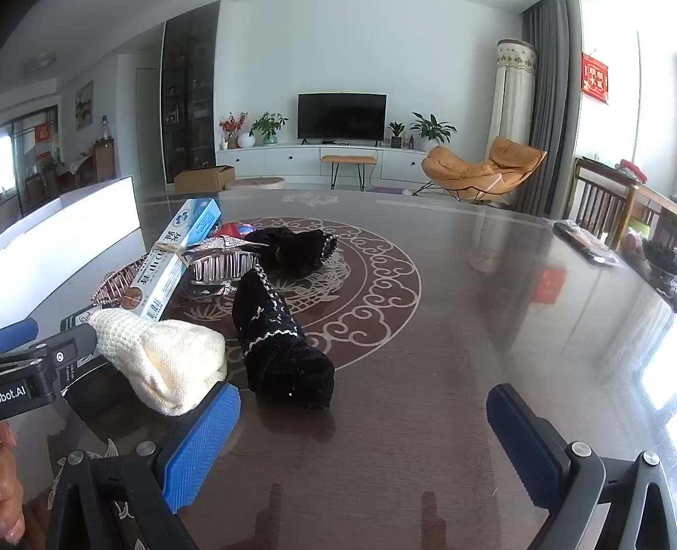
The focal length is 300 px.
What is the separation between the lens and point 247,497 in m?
0.11

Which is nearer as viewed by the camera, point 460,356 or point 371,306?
point 460,356

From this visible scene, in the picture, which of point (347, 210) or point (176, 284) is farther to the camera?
point (347, 210)

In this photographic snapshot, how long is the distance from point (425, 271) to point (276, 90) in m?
3.11

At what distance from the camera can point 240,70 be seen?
251.0 cm

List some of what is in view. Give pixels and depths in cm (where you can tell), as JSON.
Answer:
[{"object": "dark glass-topped table", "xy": [452, 330]}, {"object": "velvet bow", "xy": [280, 349], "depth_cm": 15.3}]

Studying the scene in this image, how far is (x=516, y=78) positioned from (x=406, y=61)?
1070mm

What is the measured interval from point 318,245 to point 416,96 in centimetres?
288.5

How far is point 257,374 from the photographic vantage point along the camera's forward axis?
0.15 meters

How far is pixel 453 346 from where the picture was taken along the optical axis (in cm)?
20.9

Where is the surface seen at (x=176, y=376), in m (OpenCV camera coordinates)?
(-0.086, 0.051, 0.131)

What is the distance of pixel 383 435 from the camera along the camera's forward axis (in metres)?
0.15

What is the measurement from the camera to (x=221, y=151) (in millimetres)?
2858

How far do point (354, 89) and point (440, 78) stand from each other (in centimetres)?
85.8

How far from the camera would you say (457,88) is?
231.2 centimetres

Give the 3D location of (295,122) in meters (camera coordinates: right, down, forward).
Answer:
(-0.470, -1.596, 2.758)

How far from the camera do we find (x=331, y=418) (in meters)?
0.16

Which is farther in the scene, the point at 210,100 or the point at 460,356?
the point at 210,100
